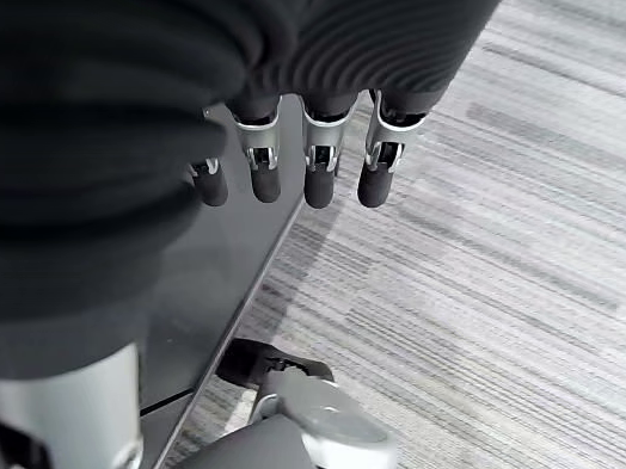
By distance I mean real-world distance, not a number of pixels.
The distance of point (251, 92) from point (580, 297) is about 61 centimetres.
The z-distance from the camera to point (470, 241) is 59 centimetres.
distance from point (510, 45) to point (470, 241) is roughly 37 centimetres
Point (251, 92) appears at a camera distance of 9 centimetres.
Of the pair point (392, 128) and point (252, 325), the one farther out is point (252, 325).
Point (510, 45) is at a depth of 70 centimetres.
